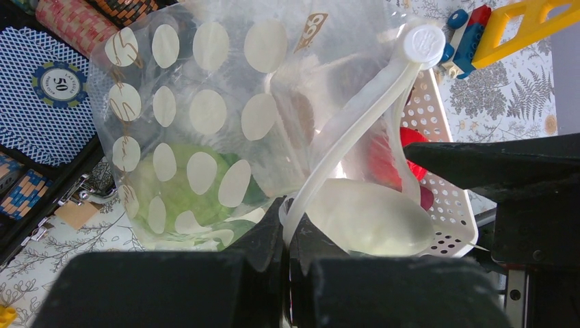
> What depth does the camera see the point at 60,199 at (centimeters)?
25.0 cm
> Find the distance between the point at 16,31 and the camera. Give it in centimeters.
24.5 cm
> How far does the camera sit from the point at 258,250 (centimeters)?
8.1 cm
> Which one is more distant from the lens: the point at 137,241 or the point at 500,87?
The point at 500,87
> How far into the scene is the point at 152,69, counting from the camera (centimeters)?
20.3 cm
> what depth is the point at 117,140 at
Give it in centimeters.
22.8 cm
